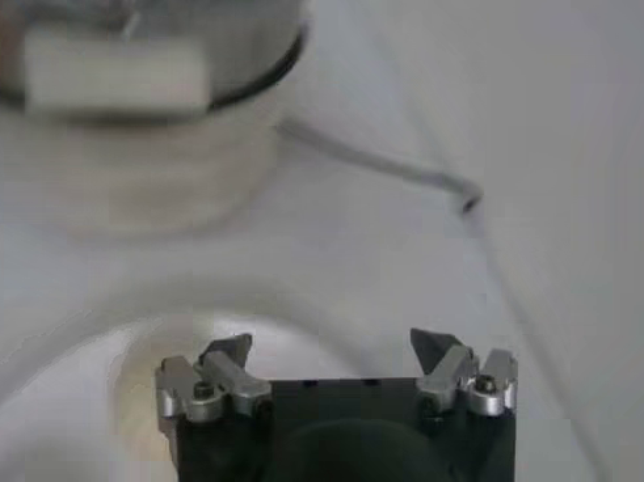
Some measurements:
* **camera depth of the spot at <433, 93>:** 0.637 metres
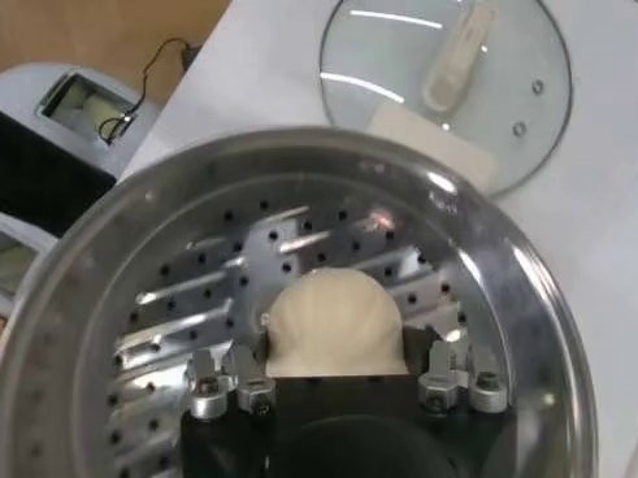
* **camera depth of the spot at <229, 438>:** 0.131 metres
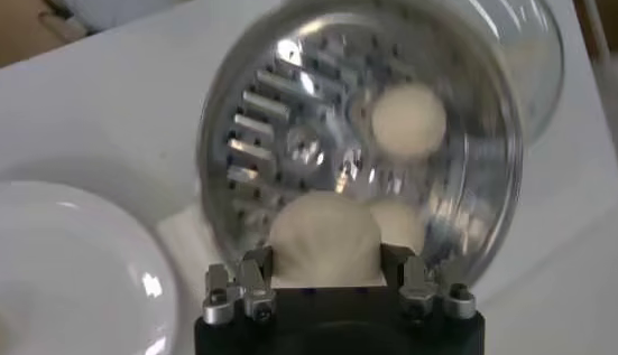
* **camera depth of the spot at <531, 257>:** 0.647 metres
